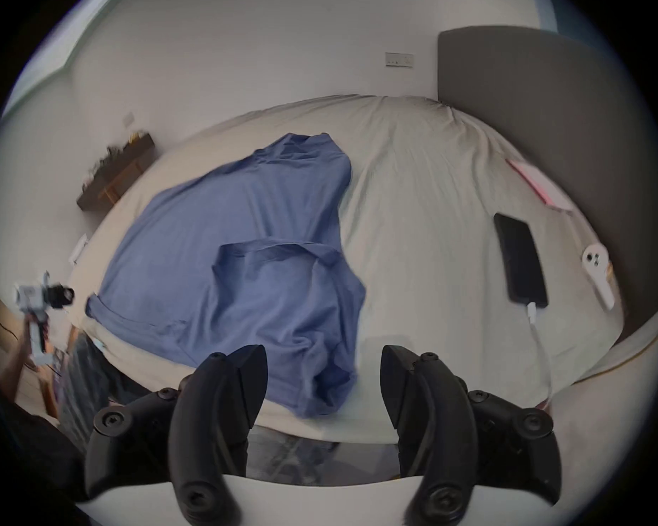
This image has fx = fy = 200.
Question: Estimate depth: pixel (273,101).
Answer: 1.017 m

Question: Need depth of pixel (292,401) from the camera.
Answer: 0.159 m

Question: Which of pixel (314,193) and pixel (274,152) is at the front, depth-wise?
Answer: Pixel (314,193)

Question: How far does pixel (202,198) lie from the point of view of this shot?
Answer: 0.412 m

Question: Pixel (412,148) — depth?
Answer: 0.418 m

Question: Range to pixel (255,164)?
Answer: 0.450 m

Question: Can you measure pixel (274,152) to pixel (255,164)?
Answer: 0.057 m

